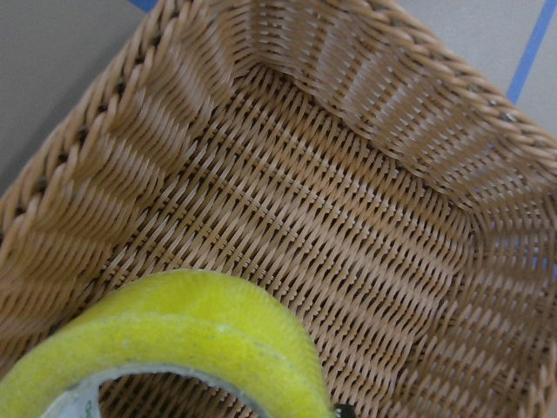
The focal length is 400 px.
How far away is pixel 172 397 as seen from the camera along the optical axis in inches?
8.10

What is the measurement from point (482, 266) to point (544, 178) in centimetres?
6.2

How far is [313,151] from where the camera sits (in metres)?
0.233

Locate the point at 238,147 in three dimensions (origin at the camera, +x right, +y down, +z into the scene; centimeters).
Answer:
(-2.1, -3.4, 21.9)

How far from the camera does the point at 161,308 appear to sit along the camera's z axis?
11.4cm

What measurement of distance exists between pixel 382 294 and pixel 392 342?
0.029 metres

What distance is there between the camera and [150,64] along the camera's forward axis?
155mm

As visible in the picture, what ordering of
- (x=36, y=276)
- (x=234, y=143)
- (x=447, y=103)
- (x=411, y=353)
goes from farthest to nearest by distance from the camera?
(x=411, y=353), (x=234, y=143), (x=447, y=103), (x=36, y=276)

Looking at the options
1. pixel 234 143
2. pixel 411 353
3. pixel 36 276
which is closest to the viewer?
pixel 36 276

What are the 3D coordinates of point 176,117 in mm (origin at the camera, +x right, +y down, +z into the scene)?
(-49, -45, 194)

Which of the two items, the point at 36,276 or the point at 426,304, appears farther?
the point at 426,304

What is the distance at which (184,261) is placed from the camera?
0.686 feet

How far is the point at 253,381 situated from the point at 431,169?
17.3 cm

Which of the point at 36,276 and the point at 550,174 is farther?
the point at 550,174

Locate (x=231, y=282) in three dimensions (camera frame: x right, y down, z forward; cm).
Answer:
(-1.7, 2.5, 14.1)

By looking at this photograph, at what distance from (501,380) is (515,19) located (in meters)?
0.237

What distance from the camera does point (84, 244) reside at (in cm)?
18.1

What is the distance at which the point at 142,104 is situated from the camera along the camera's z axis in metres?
0.166

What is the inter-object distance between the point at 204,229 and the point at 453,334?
0.153 metres

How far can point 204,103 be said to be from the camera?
20.7cm

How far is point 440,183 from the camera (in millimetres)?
238

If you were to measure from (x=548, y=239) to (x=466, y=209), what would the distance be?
45 millimetres

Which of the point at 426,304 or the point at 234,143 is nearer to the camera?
the point at 234,143
